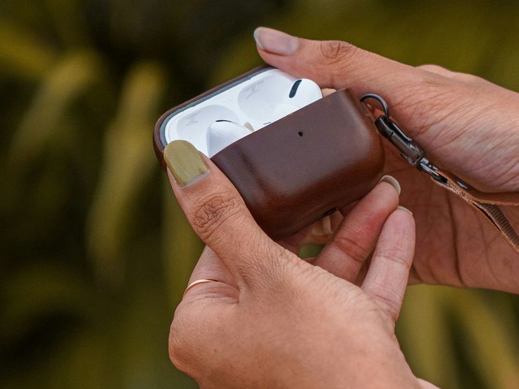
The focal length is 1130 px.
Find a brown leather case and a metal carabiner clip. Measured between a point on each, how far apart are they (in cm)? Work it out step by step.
Brown leather case: at (301, 163), depth ≈ 30.3 cm
Metal carabiner clip: at (402, 140), depth ≈ 33.0 cm
Offset in the image plane ≈ 2.9 cm
Depth offset = 33.0 − 30.3 = 2.7 cm
Straight-line distance = √(offset in the image plane² + depth offset²) = √(2.9² + 2.7²) = 4.0 cm
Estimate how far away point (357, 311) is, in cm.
27.3
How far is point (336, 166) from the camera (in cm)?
30.5
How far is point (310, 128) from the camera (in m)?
0.307
